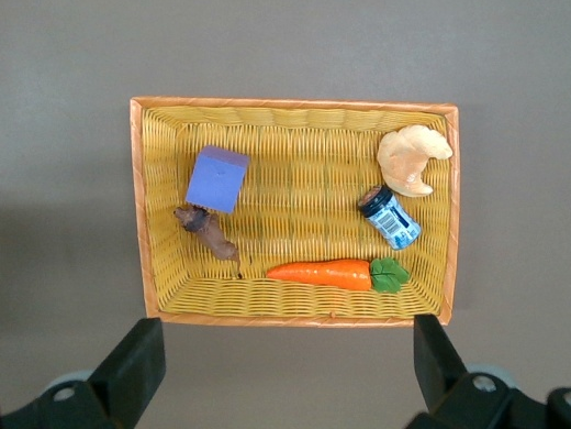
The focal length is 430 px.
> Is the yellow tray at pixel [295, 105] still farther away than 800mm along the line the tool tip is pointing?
No
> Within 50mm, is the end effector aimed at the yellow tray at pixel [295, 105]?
No
